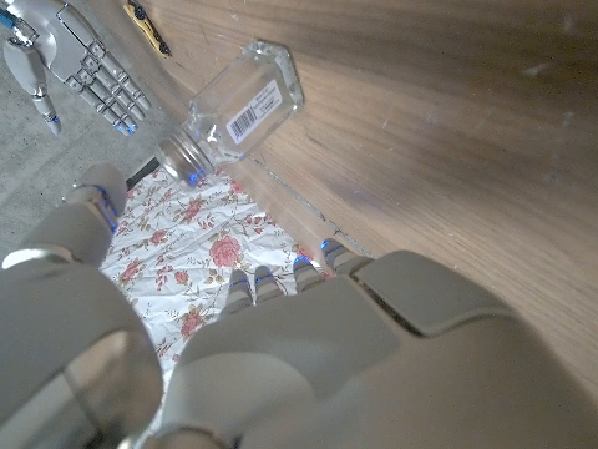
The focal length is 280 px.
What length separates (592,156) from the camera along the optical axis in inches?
3.77

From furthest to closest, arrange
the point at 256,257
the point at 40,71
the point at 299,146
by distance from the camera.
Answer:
1. the point at 256,257
2. the point at 40,71
3. the point at 299,146

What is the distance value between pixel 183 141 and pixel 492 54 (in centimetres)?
14.3

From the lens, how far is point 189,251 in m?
0.705

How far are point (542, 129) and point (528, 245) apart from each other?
5.7 cm

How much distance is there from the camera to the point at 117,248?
0.786 m

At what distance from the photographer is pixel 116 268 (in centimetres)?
74.8

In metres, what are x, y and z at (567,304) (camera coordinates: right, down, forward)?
(0.121, 0.034, 0.145)

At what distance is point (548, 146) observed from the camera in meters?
0.102

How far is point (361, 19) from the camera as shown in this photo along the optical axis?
12.0 cm

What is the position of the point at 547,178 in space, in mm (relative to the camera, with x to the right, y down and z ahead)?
(85, -14, 110)

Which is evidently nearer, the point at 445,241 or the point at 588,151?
the point at 588,151

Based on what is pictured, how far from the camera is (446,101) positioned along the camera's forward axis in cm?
11.7

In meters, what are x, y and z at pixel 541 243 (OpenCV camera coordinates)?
(0.100, 0.008, 0.132)

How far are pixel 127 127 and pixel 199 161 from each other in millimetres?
410

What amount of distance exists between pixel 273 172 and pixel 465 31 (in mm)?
301

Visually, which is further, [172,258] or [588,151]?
[172,258]

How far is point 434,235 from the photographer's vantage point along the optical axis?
0.189m

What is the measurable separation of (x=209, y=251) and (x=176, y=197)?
0.793 feet

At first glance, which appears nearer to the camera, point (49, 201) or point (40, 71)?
point (40, 71)

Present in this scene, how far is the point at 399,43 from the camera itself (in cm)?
11.5

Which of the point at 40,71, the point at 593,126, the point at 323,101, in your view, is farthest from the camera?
the point at 40,71
